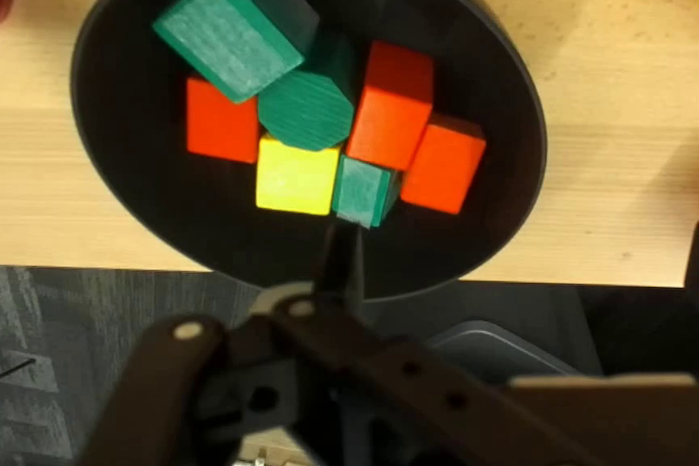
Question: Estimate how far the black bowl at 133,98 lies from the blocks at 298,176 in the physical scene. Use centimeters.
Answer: 7.1 cm

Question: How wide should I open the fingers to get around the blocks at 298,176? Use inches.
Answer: 1.3 in

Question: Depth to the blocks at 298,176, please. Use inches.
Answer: 10.3 in

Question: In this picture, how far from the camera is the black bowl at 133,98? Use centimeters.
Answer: 22.6 cm

